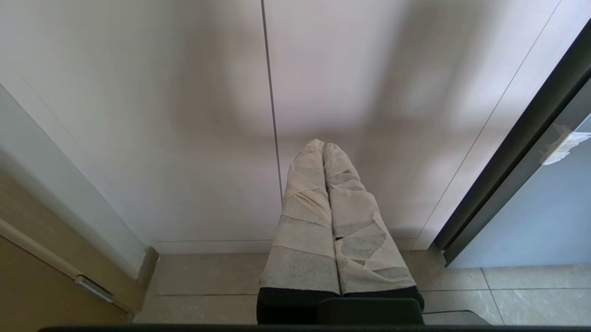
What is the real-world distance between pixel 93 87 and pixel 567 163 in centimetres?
94.5

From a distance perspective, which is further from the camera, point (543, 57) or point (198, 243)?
point (198, 243)

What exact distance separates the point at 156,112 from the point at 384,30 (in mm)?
448

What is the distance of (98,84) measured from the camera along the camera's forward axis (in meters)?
0.541

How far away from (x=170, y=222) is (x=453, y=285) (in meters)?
0.969

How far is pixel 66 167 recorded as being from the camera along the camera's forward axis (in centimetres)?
66.8

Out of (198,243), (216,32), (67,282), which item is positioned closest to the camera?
(216,32)

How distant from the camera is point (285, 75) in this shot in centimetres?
54.3

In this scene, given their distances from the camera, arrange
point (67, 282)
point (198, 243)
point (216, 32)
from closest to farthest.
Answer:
point (216, 32)
point (67, 282)
point (198, 243)

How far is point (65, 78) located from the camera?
525 mm

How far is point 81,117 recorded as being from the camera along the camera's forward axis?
592mm

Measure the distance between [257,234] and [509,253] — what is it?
0.834m

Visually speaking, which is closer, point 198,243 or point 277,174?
point 277,174

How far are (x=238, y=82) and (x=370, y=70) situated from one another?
241mm

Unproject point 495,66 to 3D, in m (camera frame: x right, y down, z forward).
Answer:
(0.362, -0.186, 0.538)

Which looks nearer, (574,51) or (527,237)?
(574,51)

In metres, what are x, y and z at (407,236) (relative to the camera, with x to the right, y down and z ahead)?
(0.388, 0.233, 1.038)

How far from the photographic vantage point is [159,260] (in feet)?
3.586

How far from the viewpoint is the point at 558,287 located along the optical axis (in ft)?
3.293

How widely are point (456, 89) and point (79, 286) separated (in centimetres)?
95.7

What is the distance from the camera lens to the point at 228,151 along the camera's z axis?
0.690m

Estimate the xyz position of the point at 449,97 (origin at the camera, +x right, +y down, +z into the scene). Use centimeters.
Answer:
(30.5, -14.2, 58.8)

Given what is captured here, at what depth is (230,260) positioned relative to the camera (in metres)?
1.090
